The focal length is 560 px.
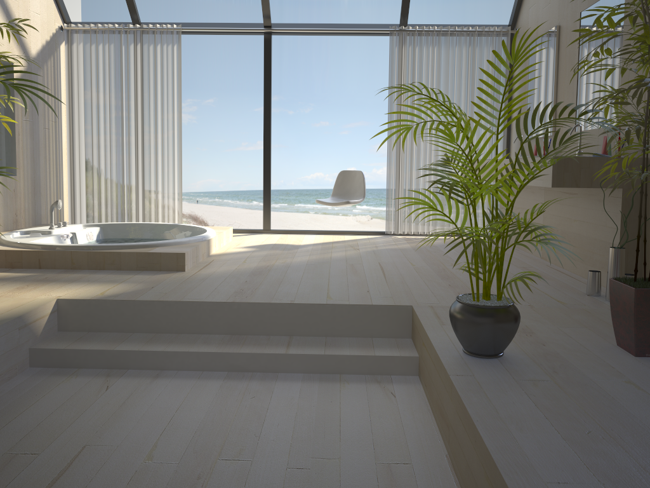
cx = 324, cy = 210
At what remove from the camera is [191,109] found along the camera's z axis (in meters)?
15.3

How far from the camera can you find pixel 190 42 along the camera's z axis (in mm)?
15193

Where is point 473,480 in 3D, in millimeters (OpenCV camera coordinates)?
(408, 740, 1539)

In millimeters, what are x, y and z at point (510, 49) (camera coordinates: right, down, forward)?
(1869, -1613, 5657)

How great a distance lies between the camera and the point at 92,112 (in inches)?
224

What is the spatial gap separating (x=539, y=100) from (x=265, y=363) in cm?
349

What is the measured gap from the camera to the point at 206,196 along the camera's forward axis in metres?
15.7

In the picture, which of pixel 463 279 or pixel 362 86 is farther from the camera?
pixel 362 86

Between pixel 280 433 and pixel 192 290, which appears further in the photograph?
pixel 192 290

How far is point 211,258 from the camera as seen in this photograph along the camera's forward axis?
13.9 ft

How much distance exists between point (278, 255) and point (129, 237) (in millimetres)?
1669

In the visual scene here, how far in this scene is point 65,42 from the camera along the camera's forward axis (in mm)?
5663

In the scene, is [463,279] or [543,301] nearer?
[543,301]

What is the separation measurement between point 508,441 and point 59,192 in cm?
534

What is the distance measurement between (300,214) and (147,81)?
10.6 metres

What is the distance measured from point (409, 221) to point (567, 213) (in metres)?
1.99

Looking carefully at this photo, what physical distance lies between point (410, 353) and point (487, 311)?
731mm

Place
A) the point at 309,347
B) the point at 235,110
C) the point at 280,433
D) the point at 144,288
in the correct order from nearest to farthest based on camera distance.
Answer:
the point at 280,433 → the point at 309,347 → the point at 144,288 → the point at 235,110

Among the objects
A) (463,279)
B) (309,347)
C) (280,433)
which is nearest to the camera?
(280,433)

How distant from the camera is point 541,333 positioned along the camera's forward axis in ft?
7.86

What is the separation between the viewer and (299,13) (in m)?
15.7

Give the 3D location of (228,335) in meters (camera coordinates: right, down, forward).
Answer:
(-0.49, 0.64, 2.88)

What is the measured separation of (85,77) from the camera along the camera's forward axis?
569cm
